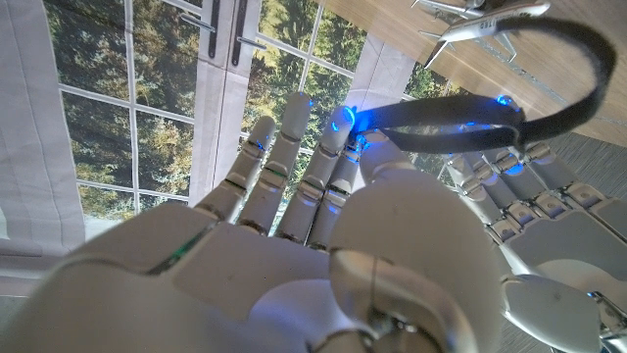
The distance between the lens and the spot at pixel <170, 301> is 5.0 cm.
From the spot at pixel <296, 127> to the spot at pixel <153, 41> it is 46.2 cm.
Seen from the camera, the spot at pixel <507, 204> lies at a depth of 19.5 cm.
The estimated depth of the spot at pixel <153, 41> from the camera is 40.8 cm.
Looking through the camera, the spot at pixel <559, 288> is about 14.8 cm away.
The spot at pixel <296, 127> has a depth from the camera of 12.5 cm.
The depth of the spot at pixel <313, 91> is 51.1 cm.
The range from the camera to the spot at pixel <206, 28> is 41.6 cm.
